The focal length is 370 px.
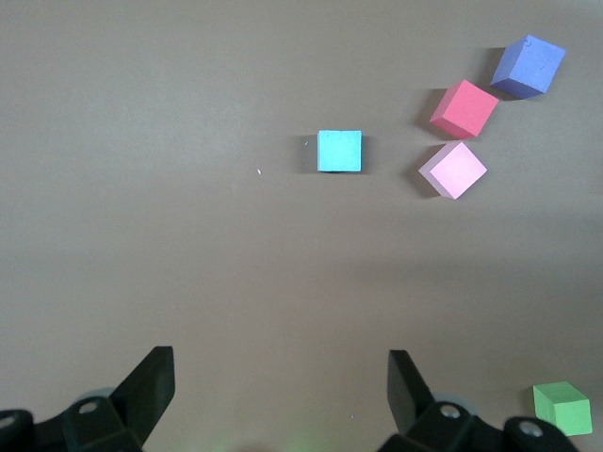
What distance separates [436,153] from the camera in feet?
1.94

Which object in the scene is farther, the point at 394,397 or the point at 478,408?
the point at 478,408

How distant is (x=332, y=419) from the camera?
26.72 inches

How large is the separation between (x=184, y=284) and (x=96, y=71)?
374 millimetres

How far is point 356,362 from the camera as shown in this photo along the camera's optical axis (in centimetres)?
65.8

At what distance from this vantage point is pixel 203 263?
24.76 inches

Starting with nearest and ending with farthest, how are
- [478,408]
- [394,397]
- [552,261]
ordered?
[394,397]
[552,261]
[478,408]

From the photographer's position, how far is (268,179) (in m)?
0.60

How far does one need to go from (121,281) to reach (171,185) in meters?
0.19

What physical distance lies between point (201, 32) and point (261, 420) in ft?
2.23

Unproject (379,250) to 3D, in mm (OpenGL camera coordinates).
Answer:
(127, -34, -623)

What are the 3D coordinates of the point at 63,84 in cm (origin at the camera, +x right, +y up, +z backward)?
(-38.6, 23.4, -57.9)

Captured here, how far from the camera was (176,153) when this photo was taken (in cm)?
59.7

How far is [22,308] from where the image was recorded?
64.5 centimetres

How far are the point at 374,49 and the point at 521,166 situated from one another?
30.7 centimetres

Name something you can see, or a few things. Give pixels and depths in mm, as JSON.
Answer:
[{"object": "green block", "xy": [562, 408], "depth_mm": 601}]

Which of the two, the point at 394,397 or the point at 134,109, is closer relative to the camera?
the point at 394,397

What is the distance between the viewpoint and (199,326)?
25.54 inches
